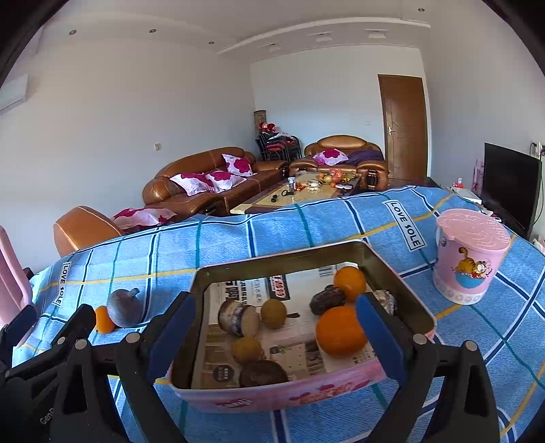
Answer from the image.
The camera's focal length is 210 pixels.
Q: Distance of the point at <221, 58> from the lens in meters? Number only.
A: 2.74
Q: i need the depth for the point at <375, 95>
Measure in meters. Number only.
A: 2.92
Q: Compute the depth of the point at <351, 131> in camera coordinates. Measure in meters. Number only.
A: 3.41
